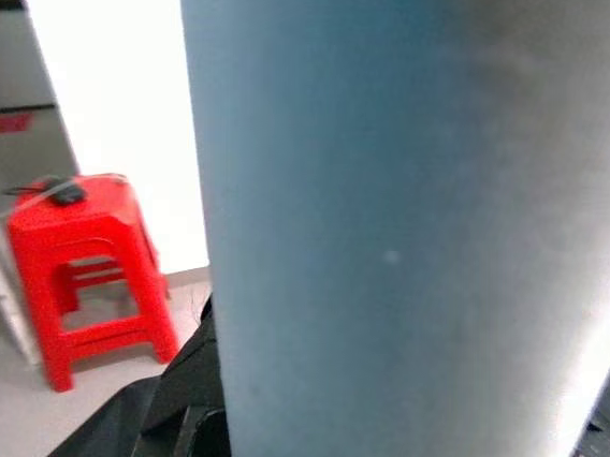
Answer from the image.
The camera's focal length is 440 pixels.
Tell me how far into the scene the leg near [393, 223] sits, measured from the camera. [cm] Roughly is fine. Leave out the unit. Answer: 4
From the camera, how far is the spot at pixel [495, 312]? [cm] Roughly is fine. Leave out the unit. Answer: 5
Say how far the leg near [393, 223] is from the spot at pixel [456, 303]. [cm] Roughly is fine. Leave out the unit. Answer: 1
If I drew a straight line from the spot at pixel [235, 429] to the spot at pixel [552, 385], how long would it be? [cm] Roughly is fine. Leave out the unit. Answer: 4
